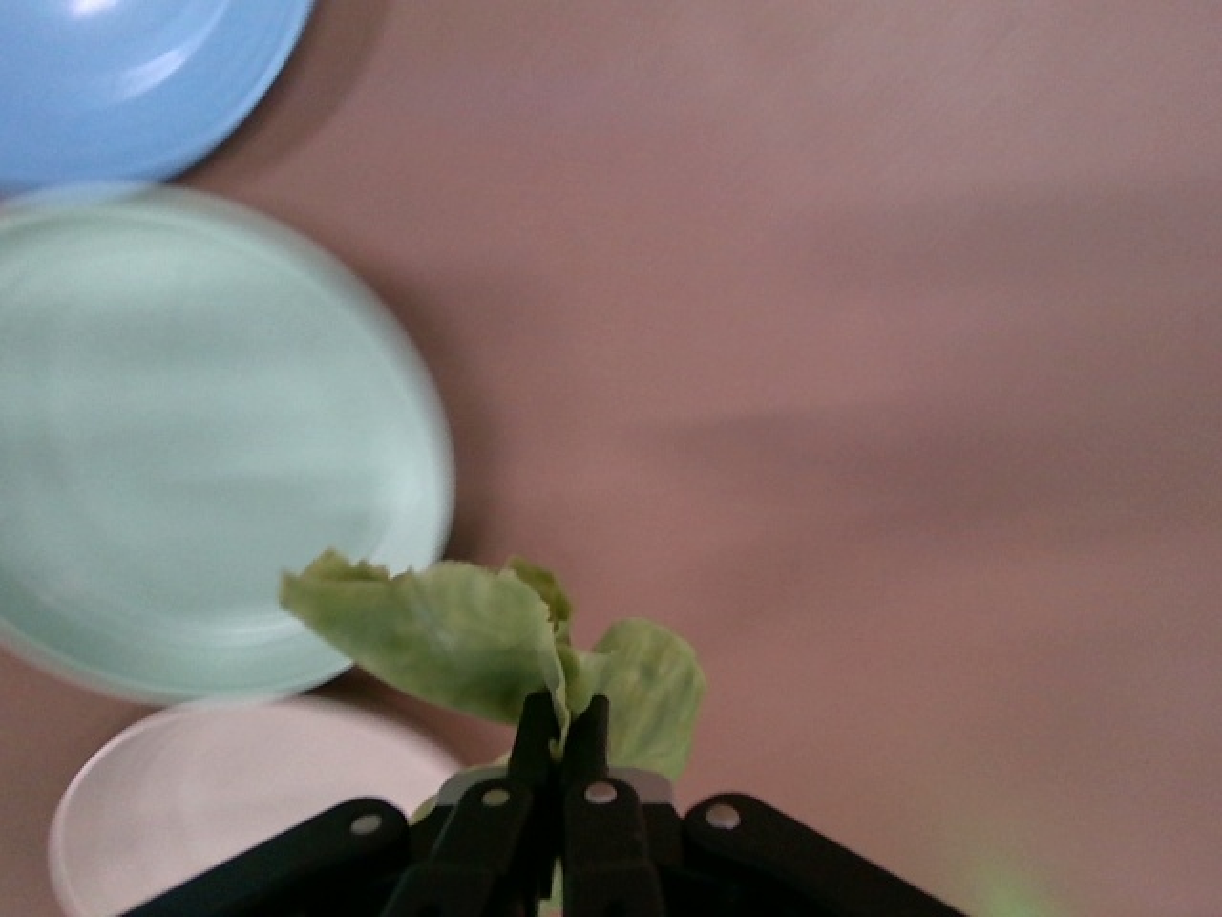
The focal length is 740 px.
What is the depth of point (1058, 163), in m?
0.265
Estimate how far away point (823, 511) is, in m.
0.311
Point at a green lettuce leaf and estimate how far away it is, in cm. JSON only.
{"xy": [499, 646], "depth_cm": 15.2}
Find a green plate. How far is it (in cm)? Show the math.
Position in the image: (193, 442)
Edges: (227, 203), (227, 696)
Size in pixels = 696 - 203 = 493 px
Real size ~ 19.0 cm
Distance from the camera = focal length * real size / size in pixels = 740 * 19.0 / 493 = 28.5 cm
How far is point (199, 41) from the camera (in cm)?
22.2
